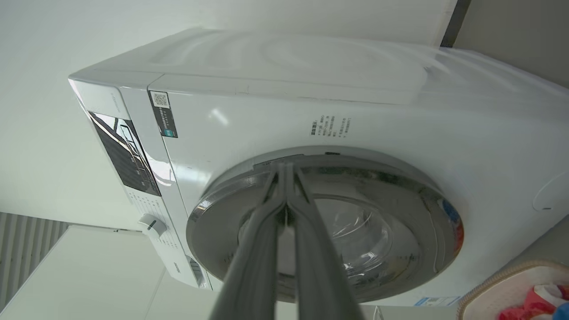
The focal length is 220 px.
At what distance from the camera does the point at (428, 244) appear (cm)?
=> around 36.5 centimetres
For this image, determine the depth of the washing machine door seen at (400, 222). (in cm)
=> around 34.8 centimetres
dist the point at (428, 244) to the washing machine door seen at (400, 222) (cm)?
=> around 7.4 centimetres
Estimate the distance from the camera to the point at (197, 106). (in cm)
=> around 27.5 centimetres
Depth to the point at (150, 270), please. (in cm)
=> around 141.8 centimetres
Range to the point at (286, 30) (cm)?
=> around 72.7 centimetres
